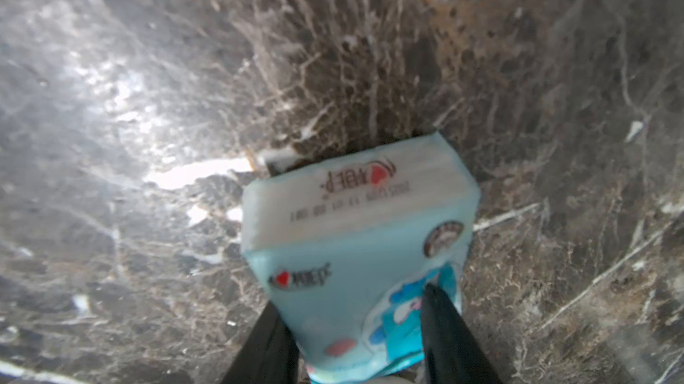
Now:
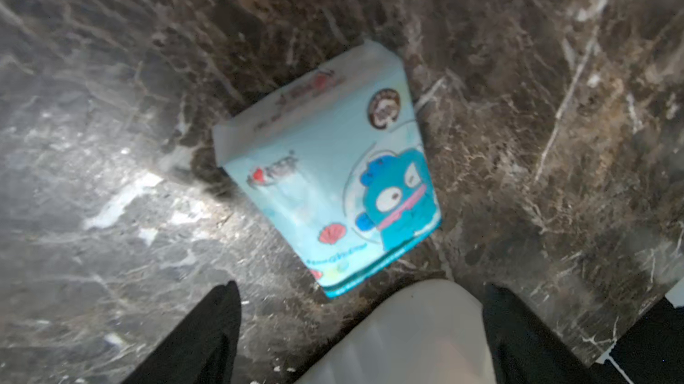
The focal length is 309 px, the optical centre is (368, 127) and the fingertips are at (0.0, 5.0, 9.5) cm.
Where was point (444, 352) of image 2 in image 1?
out of view
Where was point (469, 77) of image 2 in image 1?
[557, 213]
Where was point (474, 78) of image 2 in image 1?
[559, 216]
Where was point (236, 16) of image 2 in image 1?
[426, 60]
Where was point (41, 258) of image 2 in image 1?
[78, 187]
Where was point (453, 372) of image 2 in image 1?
out of view
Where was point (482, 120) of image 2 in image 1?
[540, 255]
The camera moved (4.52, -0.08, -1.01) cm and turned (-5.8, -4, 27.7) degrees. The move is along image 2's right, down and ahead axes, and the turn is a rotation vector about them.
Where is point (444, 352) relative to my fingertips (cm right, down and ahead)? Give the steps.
Match in image 1: out of view, so can't triangulate
Estimated depth ≈ 13.9 cm
Right of the camera ≈ 3.4 cm
Down from the camera ≈ 9.5 cm
From the fingertips = (right, down, depth) - fingertips = (3.4, 9.5, 13.9) - (0.0, 5.0, 9.5) = (3.4, 4.5, 4.4) cm
If I closed now, would that point be between the fingertips? no
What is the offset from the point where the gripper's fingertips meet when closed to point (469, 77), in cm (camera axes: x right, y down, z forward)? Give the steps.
Match in image 1: (557, 213)
Lens distortion: small
With the camera's turn undone = (557, 213) rotated by (5.8, 4, -27.7) degrees = (598, 79)
Disparity in x = 598 - 469 = 129 px
Pixels from centre = 598 - 368 = 230 px
Depth = (focal length · move right - pixels from centre · move ahead) / disparity = (309 · 4.52 - 230 · (-1.01)) / 129 = (1396.68 - (-232.3)) / 129 = 1628.98 / 129 = 12.6 cm
Right of the camera = (x - centre x) · depth / focal length = (469 - 368) · 12.6 / 309 = 4.1 cm
Down from the camera = (y - centre y) · depth / focal length = (77 - 127) · 12.6 / 309 = -2.0 cm
From the fingertips = (right, down, depth) - fingertips = (4.1, -2.0, 12.6) - (0.0, 5.0, 9.5) = (4.1, -7.0, 3.1) cm
If I closed now, would that point be between the fingertips? no
